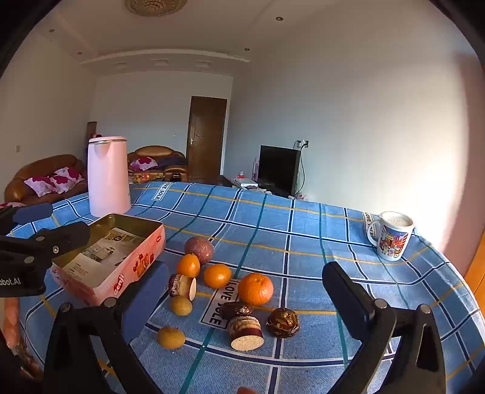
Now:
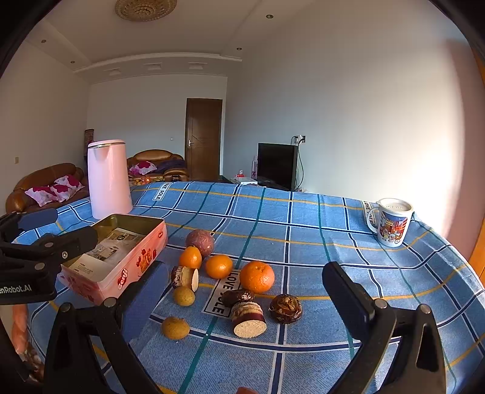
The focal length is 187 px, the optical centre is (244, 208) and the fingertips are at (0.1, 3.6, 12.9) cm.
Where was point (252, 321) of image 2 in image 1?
[250, 336]
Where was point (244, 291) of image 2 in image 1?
[243, 304]
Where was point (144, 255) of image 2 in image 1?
[141, 259]
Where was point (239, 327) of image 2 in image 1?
[237, 341]
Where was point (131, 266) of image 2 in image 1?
[128, 271]
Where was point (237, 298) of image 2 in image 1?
[236, 311]
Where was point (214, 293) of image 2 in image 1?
[212, 303]
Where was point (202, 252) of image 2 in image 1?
[201, 260]
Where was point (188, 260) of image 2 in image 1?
[186, 268]
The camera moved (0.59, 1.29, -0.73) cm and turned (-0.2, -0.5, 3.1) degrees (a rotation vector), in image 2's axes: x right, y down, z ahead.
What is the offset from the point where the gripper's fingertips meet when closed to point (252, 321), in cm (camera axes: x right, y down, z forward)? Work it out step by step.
Same point in image 1: (250, 336)
Lens distortion: too large to triangulate
Depth by eye: about 15.6 cm
Right of the camera: about 0.8 cm
Down from the camera: about 10.9 cm
From the fingertips = (right, down, depth) - fingertips = (0.8, 10.9, 15.6) - (0.1, 3.6, 12.9) = (0.7, 7.3, 2.7) cm
Would the fingertips close on that exact spot? no
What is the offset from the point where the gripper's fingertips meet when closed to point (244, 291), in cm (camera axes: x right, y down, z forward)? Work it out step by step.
Same point in image 1: (243, 304)
Lens distortion: too large to triangulate
Depth by eye: about 20.1 cm
Right of the camera: about 0.0 cm
Down from the camera: about 9.6 cm
From the fingertips = (right, down, depth) - fingertips = (0.0, 9.6, 20.1) - (0.1, 3.6, 12.9) = (-0.1, 6.0, 7.2) cm
Would the fingertips close on that exact spot? no
